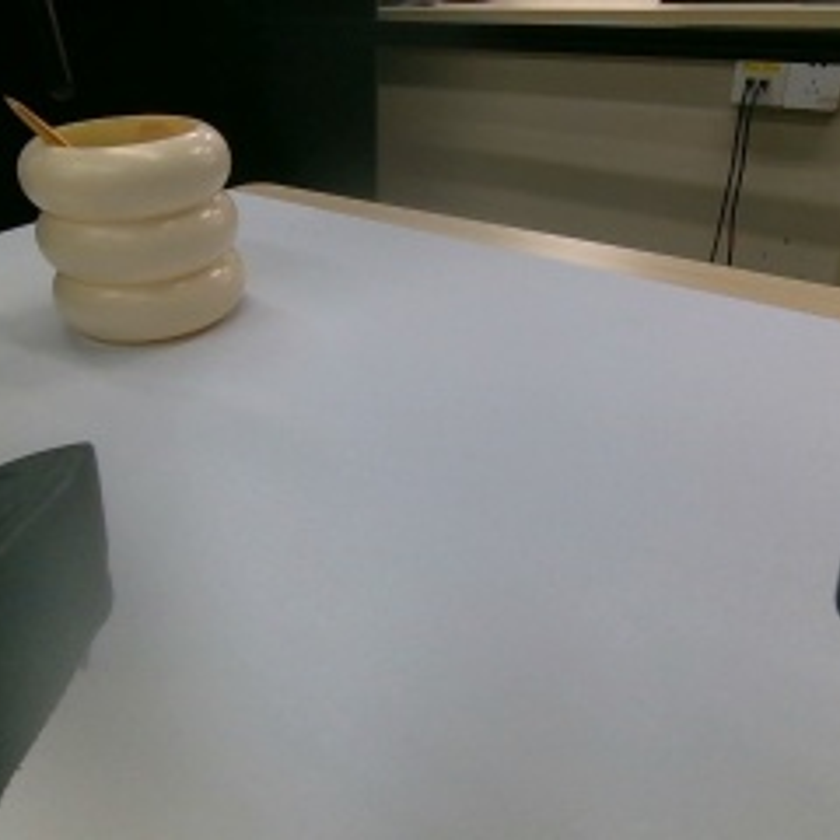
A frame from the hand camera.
For a two-finger grasp, how wide is the cup at x=134, y=229? A rough figure will do. Spell it out. ten centimetres
Please report the distance between the lens and the cup at x=134, y=229. A rough figure will do. Spell it out. thirty-six centimetres
